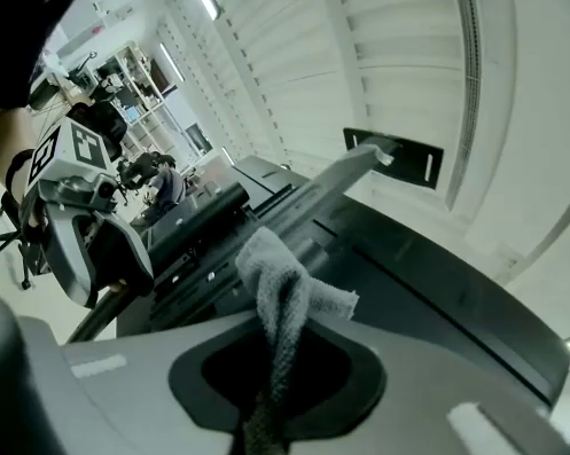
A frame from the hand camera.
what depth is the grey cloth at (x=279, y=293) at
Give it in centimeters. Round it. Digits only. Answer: 9
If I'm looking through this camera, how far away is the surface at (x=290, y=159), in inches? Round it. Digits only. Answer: 123
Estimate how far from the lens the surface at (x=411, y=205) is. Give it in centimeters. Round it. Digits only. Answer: 163
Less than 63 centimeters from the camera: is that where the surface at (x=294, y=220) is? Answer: Yes
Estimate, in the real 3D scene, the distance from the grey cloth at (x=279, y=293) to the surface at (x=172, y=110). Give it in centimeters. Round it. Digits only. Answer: 581
